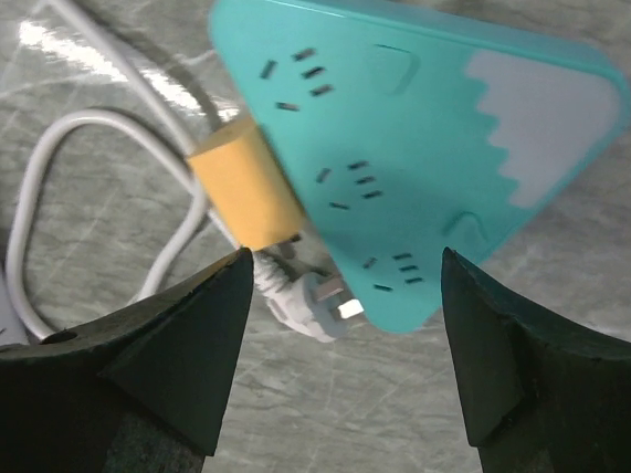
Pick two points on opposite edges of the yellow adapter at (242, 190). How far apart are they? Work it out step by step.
Real span ≈ 2.7 cm
Edges: (215, 207), (279, 169)
Apparent span = sqrt((279 - 215)^2 + (207 - 169)^2) = 74 px
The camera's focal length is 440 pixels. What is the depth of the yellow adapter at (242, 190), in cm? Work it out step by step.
Distance from the camera = focal length * real span / apparent span = 440 * 2.7 / 74 = 16.1 cm
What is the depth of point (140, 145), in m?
0.193
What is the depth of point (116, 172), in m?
0.199
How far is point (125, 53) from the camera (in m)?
0.176
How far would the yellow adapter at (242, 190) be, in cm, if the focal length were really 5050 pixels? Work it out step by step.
Distance from the camera = focal length * real span / apparent span = 5050 * 2.7 / 74 = 184.3 cm
